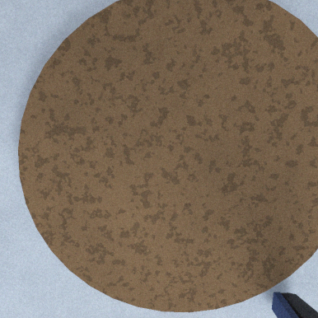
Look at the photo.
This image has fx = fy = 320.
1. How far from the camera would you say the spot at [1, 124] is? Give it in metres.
0.094
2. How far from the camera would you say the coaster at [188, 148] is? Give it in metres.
0.098
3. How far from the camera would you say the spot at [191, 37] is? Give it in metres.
0.090
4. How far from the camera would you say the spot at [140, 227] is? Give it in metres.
0.102
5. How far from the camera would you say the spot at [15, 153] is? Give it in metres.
0.097
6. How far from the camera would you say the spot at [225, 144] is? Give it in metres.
0.098
